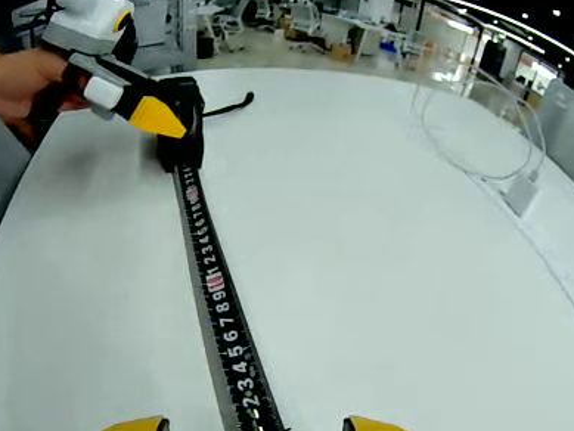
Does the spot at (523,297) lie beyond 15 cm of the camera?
Yes.
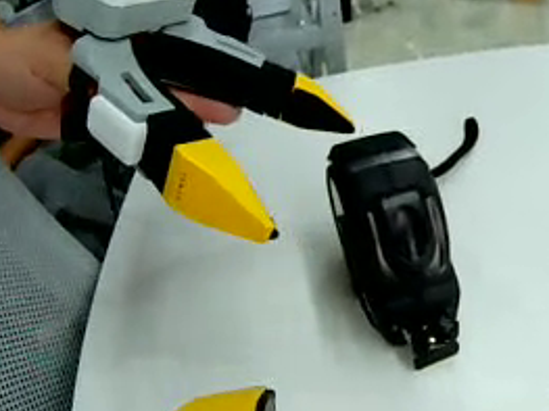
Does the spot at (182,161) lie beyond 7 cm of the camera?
Yes.
